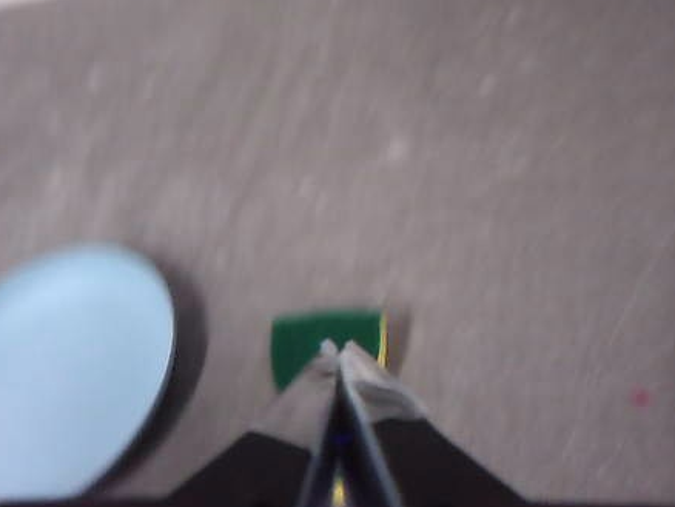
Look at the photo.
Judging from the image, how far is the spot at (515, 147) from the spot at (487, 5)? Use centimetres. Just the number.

16.7

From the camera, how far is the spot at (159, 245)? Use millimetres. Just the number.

532

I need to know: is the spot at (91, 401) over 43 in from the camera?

no

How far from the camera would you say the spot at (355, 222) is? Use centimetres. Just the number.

48.4

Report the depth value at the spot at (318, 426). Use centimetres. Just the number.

10.0

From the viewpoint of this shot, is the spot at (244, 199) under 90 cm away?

yes

